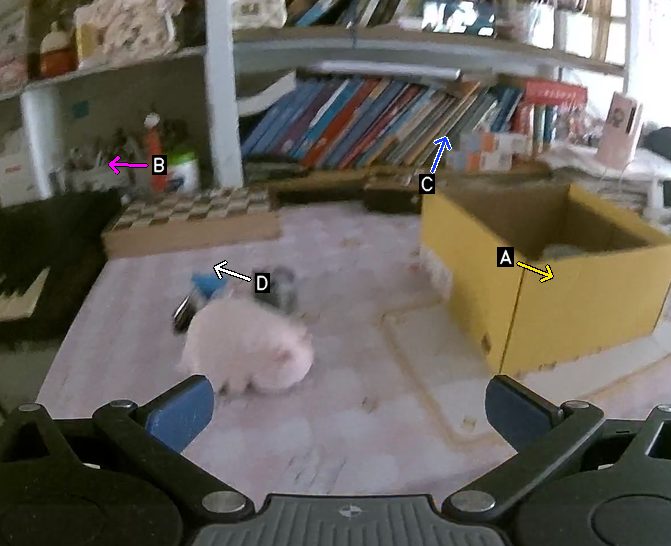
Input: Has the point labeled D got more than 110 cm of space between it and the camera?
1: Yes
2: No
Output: 2
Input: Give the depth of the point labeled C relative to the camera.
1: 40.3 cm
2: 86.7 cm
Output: 2
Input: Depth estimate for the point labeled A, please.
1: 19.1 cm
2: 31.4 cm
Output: 2
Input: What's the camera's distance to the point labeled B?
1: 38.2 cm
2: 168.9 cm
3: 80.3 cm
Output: 3
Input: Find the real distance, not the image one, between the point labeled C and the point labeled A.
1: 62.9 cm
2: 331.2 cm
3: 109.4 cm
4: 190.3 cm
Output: 1
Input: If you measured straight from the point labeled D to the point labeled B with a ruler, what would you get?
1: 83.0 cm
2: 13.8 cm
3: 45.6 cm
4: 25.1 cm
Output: 3
